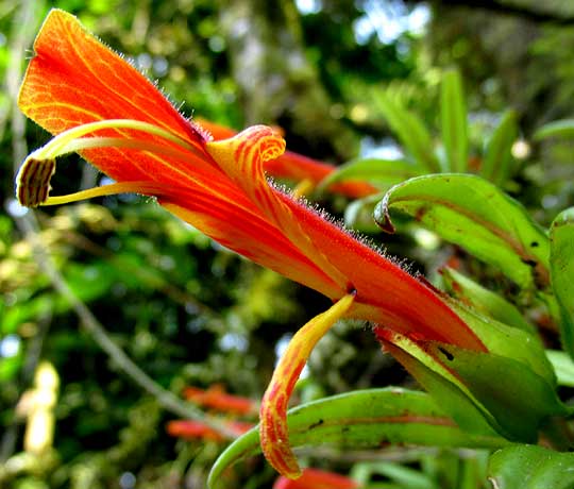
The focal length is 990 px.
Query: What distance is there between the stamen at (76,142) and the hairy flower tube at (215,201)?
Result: 0.7 inches
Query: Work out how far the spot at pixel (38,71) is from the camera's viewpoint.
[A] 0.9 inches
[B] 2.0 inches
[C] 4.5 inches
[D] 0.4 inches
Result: C
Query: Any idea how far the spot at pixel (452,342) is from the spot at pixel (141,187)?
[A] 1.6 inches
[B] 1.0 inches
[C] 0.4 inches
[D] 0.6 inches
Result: A
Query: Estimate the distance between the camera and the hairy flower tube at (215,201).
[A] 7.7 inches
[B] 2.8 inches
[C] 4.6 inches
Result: C
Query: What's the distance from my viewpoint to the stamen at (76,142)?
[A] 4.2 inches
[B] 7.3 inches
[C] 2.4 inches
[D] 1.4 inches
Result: A
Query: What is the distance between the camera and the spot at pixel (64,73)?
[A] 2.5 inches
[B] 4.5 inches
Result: B
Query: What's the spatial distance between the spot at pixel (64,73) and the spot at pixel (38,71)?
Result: 0.1 inches
